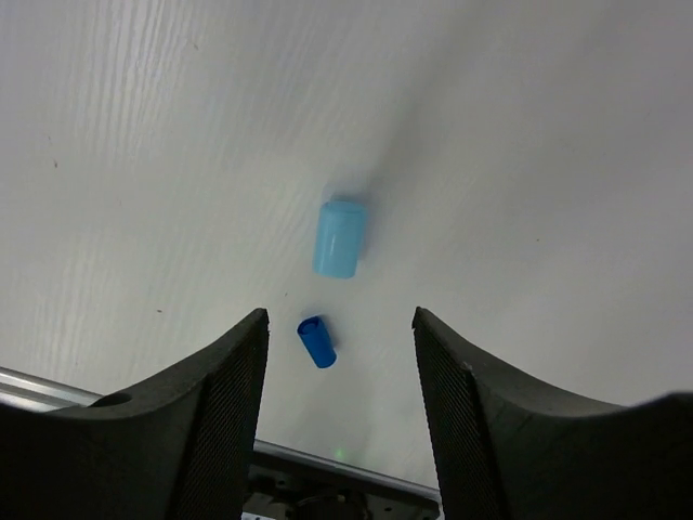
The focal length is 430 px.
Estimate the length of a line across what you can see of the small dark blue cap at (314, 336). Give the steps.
Actual size: about 3.3 cm
Endpoints: (306, 319), (329, 365)
Apparent size = sqrt((329 - 306)^2 + (365 - 319)^2) = 51 px
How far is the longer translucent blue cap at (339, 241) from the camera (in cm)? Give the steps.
Actual size: about 4.0 cm
Endpoints: (334, 276), (345, 202)
Apparent size = sqrt((345 - 334)^2 + (276 - 202)^2) = 75 px
Distance from the camera = focal length * actual size / apparent size = 430 * 4.0 / 75 = 22.9 cm
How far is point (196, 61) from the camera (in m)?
0.184
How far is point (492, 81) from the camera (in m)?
0.193
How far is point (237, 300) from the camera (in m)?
0.254
